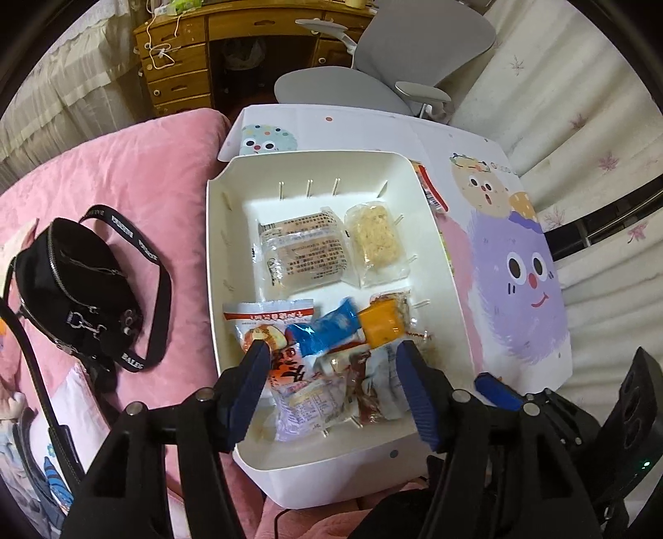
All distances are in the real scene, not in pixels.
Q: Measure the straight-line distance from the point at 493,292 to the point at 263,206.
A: About 38.5 centimeters
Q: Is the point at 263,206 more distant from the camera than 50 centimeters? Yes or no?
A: No
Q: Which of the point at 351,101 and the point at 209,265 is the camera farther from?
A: The point at 351,101
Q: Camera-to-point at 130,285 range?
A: About 37.8 centimeters
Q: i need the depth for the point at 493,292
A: About 36.6 centimeters
